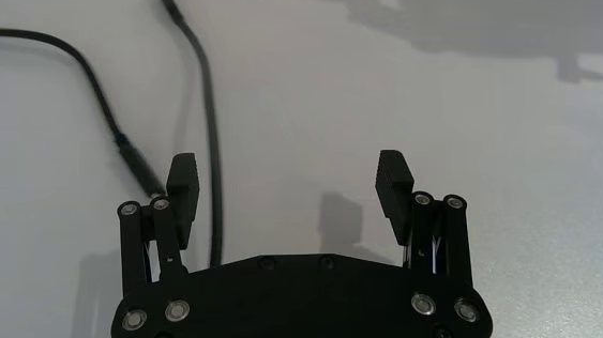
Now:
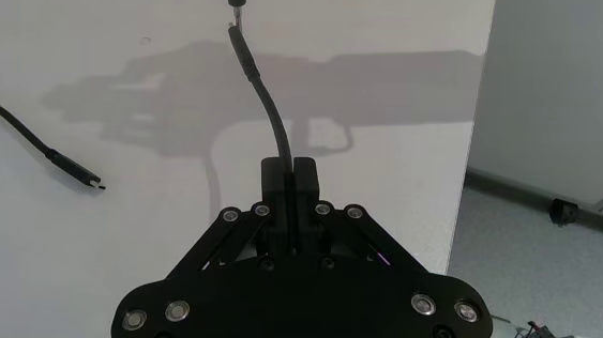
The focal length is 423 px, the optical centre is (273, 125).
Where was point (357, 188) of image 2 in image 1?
[520, 171]
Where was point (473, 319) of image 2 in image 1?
on the gripper
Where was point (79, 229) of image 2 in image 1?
hidden
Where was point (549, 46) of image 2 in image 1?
out of view
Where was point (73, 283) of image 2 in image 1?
hidden
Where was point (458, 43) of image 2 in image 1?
out of view
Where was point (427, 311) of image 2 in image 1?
on the gripper
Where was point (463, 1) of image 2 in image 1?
out of view
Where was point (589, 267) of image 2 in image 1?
out of view
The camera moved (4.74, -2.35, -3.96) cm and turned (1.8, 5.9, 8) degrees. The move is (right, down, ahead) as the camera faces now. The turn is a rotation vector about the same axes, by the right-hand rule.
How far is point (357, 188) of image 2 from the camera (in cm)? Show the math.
In image 1: (520, 171)
Lens distortion: small
Corrected for the turn = (520, 171) rotated by (-1.8, -5.9, -8) degrees = (470, 151)
Shift in x = 470 - 357 = 113 px
Pixels from centre = 470 - 273 = 197 px
Depth = (focal length · move right - pixels from centre · move ahead) / shift = (423 · 4.74 - 197 · (-3.96)) / 113 = (2005.02 - (-780.12)) / 113 = 2785.14 / 113 = 24.6 cm
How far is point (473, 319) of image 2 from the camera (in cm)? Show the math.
In image 1: it moves with the camera, so can't triangulate
Estimated depth ≈ 9.9 cm
